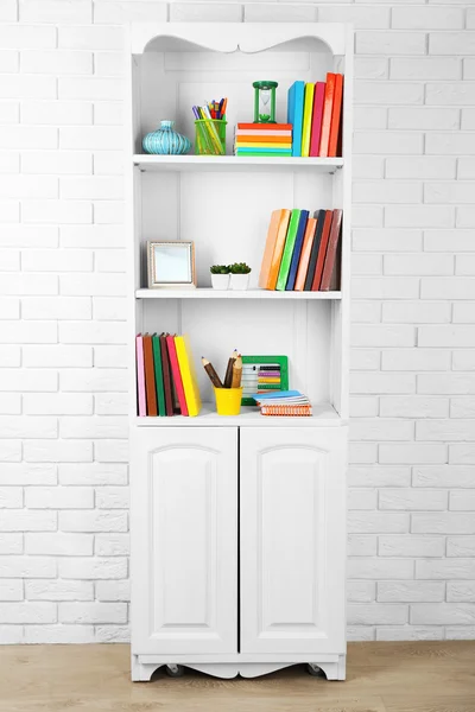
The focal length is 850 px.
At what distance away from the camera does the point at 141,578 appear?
8.65 ft

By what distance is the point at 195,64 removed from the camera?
9.17 feet

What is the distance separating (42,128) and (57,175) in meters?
0.16

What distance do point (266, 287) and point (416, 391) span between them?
67cm

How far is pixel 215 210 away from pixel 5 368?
2.92 feet

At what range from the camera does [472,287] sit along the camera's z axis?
2.90 meters

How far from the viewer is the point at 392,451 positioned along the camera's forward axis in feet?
9.67

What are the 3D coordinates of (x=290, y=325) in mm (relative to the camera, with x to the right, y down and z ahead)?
(179, -102, 2869)

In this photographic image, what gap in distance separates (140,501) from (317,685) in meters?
0.81

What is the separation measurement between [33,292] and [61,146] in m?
0.50

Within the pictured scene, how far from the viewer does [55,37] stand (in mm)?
2799

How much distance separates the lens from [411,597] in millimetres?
3006

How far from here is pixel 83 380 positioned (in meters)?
2.90

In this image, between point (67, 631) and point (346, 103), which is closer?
point (346, 103)

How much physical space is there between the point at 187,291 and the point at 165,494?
63 cm

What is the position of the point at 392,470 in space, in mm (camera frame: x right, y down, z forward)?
(540, 399, 2957)

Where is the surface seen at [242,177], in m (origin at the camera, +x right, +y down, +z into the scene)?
(0.02, -0.59, 2.82)

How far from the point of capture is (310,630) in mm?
2672

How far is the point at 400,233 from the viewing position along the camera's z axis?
9.45ft
